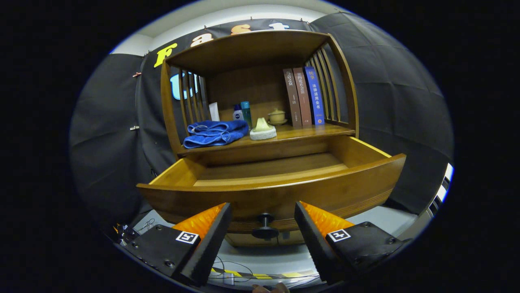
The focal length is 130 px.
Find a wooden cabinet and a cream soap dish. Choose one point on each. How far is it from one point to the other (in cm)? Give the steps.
Wooden cabinet: pixel (260, 53), depth: about 38.0 cm
Cream soap dish: pixel (263, 130), depth: about 34.8 cm
Gap in the image plane: about 38.0 cm
Depth gap = 38.0 - 34.8 = 3.2 cm
Straight-line distance = sqrt(gap in the image plane^2 + depth gap^2) = sqrt(38.0^2 + 3.2^2) = 38.1 cm
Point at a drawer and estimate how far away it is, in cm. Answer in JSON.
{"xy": [280, 195], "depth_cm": 14.8}
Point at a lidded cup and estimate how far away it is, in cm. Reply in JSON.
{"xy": [277, 116], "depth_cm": 53.9}
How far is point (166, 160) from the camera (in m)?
1.061
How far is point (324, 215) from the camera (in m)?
0.100
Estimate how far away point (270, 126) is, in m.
0.390
